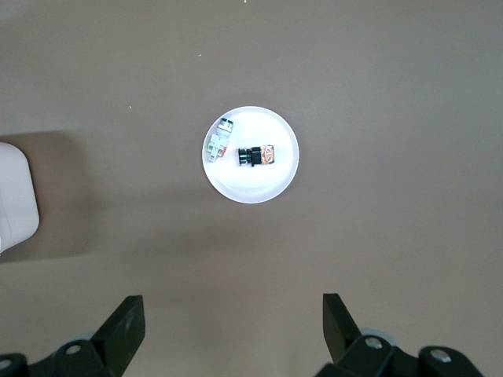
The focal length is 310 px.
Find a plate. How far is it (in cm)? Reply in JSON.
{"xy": [259, 127], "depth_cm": 58.7}
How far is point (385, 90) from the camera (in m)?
0.576
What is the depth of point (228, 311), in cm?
63.8
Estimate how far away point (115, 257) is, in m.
0.626
